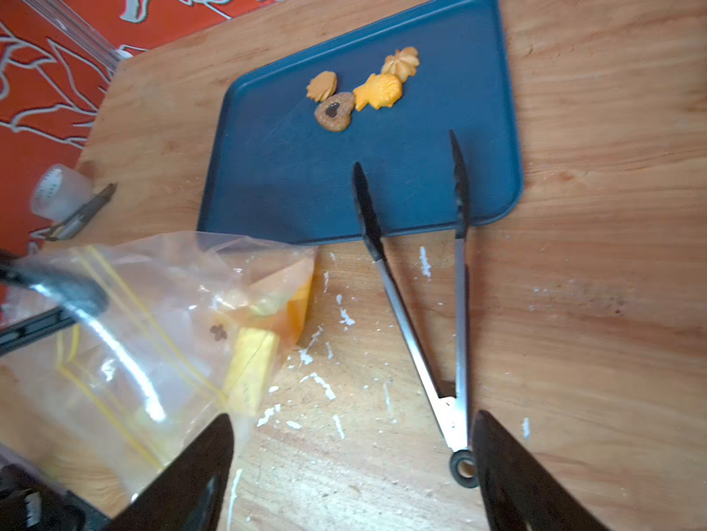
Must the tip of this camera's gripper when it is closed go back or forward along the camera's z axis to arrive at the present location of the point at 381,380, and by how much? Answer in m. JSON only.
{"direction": "forward", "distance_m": 0.170}

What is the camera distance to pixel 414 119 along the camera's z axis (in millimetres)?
321

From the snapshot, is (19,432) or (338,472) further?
(19,432)

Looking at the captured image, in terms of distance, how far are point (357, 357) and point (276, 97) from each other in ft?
1.155

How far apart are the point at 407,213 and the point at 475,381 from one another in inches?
6.01

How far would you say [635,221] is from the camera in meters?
0.225

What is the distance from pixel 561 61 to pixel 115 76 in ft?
2.849

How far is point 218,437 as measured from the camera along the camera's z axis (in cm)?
8.6

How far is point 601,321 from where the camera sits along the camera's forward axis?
0.217m

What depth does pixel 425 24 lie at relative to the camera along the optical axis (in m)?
0.352

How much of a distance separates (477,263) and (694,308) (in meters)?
0.139

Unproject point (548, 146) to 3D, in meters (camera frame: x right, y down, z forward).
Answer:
(0.175, -0.100, 0.264)

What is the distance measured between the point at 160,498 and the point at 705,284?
0.312 meters

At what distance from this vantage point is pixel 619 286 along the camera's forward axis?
21.8 cm

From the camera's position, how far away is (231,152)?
424 mm

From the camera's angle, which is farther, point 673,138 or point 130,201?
point 130,201

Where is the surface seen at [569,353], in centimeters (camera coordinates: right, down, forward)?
(15.9, 6.0, 21.9)

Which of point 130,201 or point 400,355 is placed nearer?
point 400,355

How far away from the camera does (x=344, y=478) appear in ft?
0.841

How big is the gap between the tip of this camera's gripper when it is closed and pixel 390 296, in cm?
16.1

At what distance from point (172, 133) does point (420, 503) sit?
595 mm

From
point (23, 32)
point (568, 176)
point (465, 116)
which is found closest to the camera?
point (568, 176)

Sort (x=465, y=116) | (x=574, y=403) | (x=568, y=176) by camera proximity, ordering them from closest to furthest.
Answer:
(x=574, y=403) < (x=568, y=176) < (x=465, y=116)

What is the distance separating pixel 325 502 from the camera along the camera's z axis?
257mm

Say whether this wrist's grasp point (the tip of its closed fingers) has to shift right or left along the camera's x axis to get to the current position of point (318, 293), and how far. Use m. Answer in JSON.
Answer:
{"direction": "left", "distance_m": 0.038}

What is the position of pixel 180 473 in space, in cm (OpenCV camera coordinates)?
(-4.1, 4.6, 7.1)

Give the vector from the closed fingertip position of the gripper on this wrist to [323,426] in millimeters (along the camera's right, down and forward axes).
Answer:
(-28, 88, 179)
